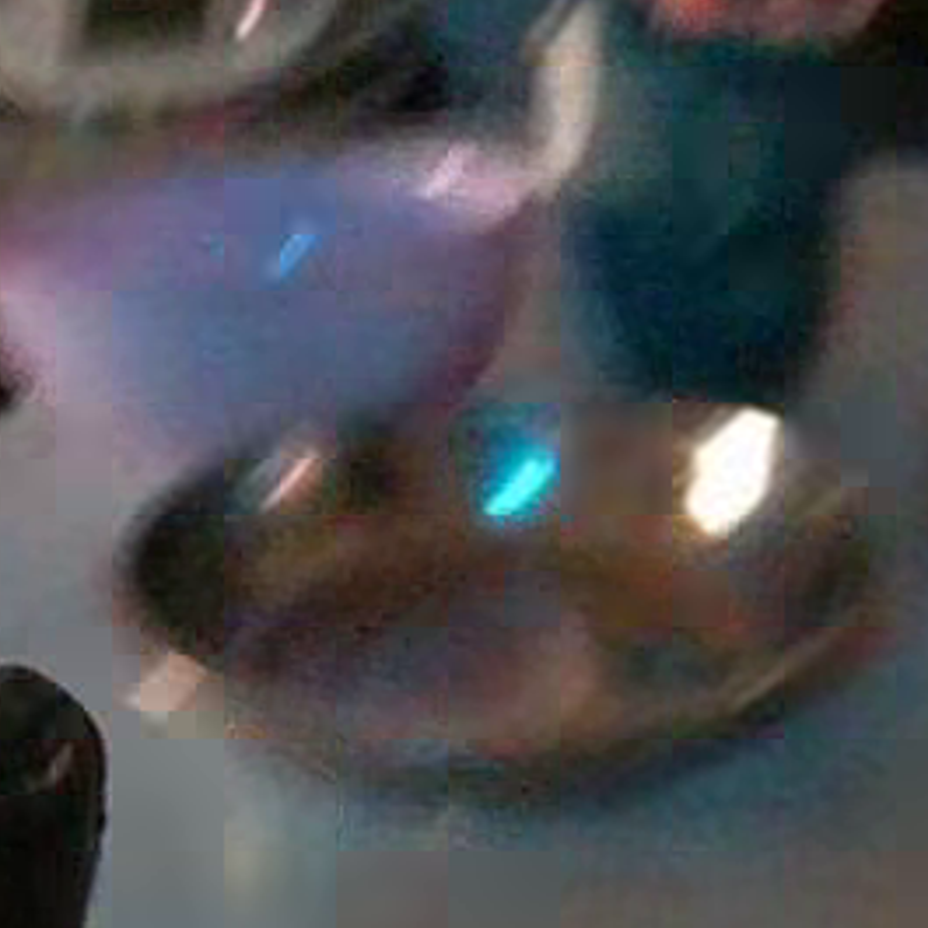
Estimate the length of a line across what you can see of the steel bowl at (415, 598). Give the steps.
Actual span ≈ 12.1 cm
Edges: (124, 598), (880, 598)
Apparent span = 880 - 124 = 756 px
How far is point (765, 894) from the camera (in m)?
0.189
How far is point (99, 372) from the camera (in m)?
0.305
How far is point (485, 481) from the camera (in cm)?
28.1
